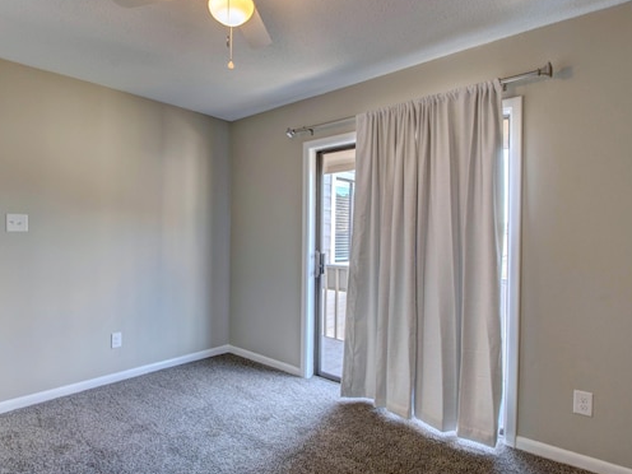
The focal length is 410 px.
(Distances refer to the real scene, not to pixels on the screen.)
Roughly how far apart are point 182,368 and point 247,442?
1443 mm

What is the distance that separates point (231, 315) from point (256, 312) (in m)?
0.39

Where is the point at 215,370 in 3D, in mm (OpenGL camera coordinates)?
(-897, -1187, -3542)

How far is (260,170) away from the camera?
12.6 ft

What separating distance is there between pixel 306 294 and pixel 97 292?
5.56ft

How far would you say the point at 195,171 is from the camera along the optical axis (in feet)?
12.5

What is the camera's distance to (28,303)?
2.71 metres

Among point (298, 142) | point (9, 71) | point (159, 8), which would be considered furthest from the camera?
point (298, 142)

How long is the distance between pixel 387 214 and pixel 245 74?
1438 millimetres

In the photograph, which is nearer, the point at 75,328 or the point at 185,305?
the point at 75,328

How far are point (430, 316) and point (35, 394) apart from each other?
2.79 meters

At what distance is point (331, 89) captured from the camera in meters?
3.28

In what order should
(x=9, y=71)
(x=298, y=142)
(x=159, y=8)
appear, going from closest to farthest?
(x=159, y=8), (x=9, y=71), (x=298, y=142)

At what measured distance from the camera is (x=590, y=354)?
7.28 feet

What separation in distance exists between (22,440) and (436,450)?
7.90ft

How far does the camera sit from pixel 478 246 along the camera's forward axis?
7.99ft

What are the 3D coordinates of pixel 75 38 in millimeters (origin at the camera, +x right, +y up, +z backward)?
(-1429, 1177, -2325)

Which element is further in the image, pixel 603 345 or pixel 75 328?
pixel 75 328

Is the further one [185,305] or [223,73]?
[185,305]

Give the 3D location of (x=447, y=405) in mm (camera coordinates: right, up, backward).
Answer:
(787, -1020, -2507)

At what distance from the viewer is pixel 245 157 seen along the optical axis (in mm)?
3965

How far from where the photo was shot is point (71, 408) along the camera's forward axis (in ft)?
8.79

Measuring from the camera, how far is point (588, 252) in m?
2.23
